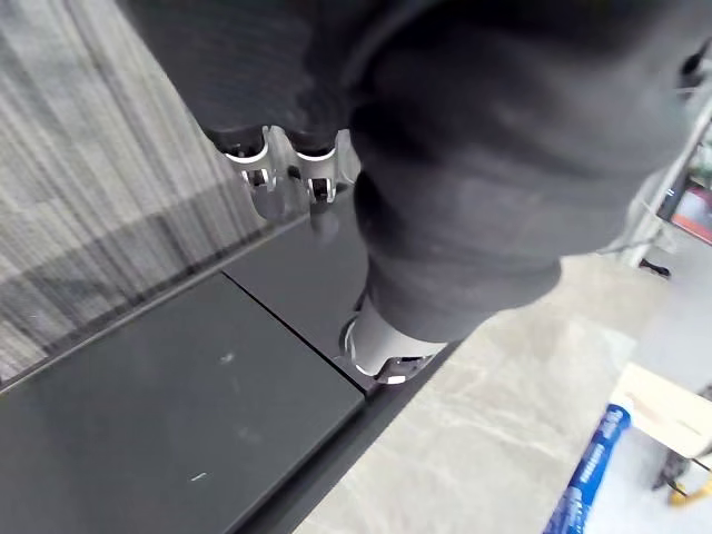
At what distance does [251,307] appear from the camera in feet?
1.453

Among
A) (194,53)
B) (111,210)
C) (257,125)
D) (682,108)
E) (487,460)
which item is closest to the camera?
(682,108)

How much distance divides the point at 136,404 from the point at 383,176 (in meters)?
0.413

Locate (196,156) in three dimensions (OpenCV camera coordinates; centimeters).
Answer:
(-33.9, -24.2, 66.8)

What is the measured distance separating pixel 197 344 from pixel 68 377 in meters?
0.143

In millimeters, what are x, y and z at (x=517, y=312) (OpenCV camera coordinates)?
(185, 42, 411)

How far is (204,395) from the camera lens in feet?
1.169

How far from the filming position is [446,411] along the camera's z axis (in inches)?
13.04

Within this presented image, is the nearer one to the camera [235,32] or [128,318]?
[235,32]

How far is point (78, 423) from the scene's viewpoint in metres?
0.341

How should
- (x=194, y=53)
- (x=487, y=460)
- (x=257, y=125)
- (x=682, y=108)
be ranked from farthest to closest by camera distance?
(x=487, y=460) > (x=257, y=125) > (x=194, y=53) > (x=682, y=108)

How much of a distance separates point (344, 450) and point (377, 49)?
0.324m

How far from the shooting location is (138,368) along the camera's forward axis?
0.385 m

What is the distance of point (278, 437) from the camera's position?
0.321m

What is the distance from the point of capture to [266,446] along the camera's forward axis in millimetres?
315

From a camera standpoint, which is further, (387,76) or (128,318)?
(128,318)

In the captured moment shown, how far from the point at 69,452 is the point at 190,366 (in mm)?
125

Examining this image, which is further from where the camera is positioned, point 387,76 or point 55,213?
point 55,213

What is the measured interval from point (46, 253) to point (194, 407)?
0.469 m

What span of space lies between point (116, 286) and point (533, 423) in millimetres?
769

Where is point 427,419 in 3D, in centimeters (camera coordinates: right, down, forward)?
(5.9, 13.8, 32.6)

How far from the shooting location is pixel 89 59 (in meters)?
0.493

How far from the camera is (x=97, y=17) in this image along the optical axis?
1.564 ft
